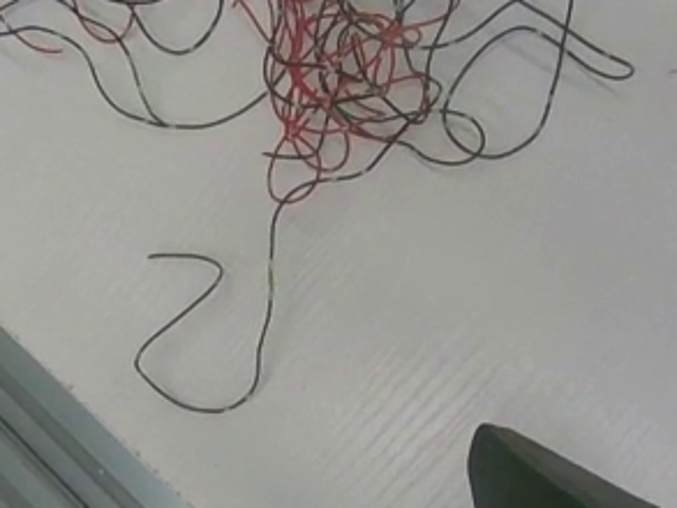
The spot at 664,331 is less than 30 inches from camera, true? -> Yes
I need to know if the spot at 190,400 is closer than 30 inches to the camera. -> Yes
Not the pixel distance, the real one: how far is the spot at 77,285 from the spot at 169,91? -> Roughly 3.9 inches
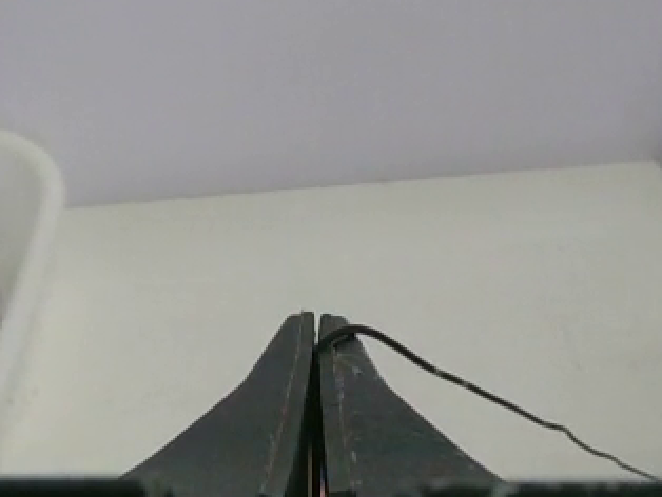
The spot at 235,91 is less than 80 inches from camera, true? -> Yes
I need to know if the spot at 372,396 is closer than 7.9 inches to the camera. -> Yes
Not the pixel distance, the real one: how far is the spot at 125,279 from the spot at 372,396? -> Roughly 29.8 inches
